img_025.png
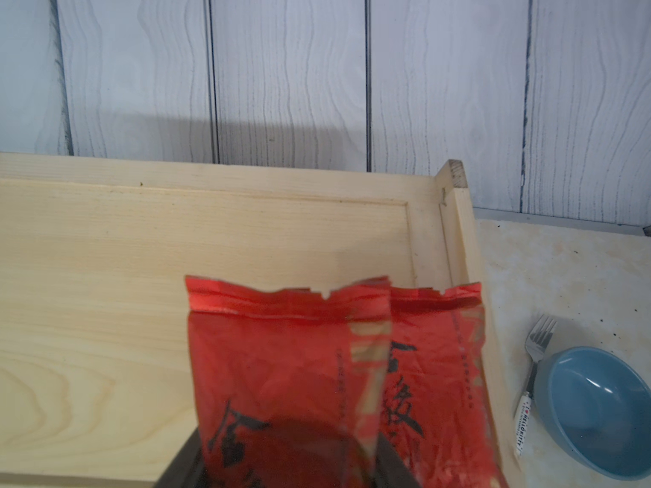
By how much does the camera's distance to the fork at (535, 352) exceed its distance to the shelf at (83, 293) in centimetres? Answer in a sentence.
The camera's distance to the fork at (535, 352) is greater than its distance to the shelf at (83, 293) by 24.8 cm.
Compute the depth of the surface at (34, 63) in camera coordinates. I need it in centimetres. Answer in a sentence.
From the viewpoint of this photo, the surface at (34, 63) is 28.6 cm away.
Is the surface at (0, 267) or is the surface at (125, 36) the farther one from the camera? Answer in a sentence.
In this photo, of the surface at (0, 267) and the surface at (125, 36), the more distant one is the surface at (125, 36).
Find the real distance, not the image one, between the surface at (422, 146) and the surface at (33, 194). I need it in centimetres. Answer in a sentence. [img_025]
A string stretched from the surface at (422, 146) to the surface at (33, 194) would measure 38.3 cm.
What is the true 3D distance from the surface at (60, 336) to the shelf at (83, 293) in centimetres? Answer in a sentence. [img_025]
The Euclidean distance from the surface at (60, 336) to the shelf at (83, 293) measures 2.2 cm.
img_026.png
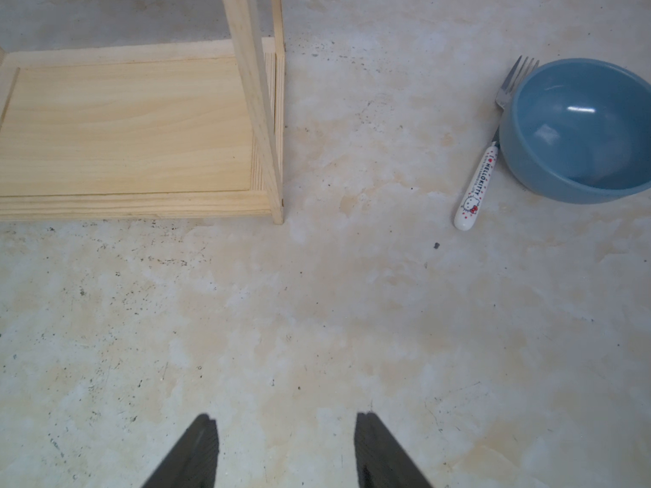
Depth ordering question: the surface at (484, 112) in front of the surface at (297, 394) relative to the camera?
No
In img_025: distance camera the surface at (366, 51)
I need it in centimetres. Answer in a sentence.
The surface at (366, 51) appears at a camera distance of 29.7 cm.
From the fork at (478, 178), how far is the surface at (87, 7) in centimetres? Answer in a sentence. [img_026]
The actual distance between the fork at (478, 178) and the surface at (87, 7) is close to 48.5 cm.
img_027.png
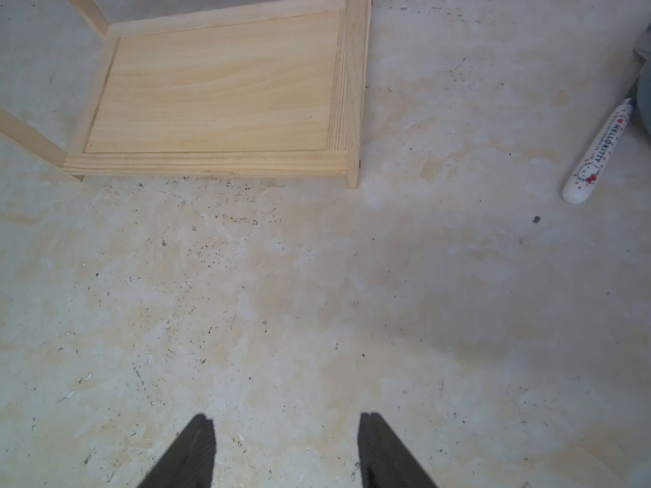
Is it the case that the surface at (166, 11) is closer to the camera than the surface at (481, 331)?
No
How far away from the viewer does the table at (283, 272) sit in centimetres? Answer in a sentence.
The table at (283, 272) lies at roughly 23.8 cm from the camera.
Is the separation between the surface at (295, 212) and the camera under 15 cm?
No
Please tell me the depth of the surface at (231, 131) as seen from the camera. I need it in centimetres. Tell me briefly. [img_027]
The depth of the surface at (231, 131) is 25.7 cm.
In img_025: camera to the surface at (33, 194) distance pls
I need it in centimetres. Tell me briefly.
The surface at (33, 194) is at a depth of 15.7 cm.
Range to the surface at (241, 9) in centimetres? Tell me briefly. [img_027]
The camera depth at the surface at (241, 9) is 29.6 cm.
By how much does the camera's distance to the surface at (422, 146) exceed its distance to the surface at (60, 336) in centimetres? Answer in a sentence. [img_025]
The additional distance from the camera to the surface at (422, 146), beyond the surface at (60, 336), is 25.1 cm.
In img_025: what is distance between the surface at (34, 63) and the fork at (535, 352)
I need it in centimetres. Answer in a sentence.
As the crow flies, the surface at (34, 63) to the fork at (535, 352) is 66.7 cm.
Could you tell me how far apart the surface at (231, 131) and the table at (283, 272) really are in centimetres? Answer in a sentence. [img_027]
The distance of the surface at (231, 131) from the table at (283, 272) is about 13.0 cm.
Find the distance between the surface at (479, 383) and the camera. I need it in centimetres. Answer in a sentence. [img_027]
The camera is separated from the surface at (479, 383) by 20.6 cm.
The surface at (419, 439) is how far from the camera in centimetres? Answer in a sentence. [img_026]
Measured from the camera, the surface at (419, 439) is 21.3 cm away.
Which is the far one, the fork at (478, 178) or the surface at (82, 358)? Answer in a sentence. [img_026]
Of the fork at (478, 178) and the surface at (82, 358), the camera is farther from the fork at (478, 178).
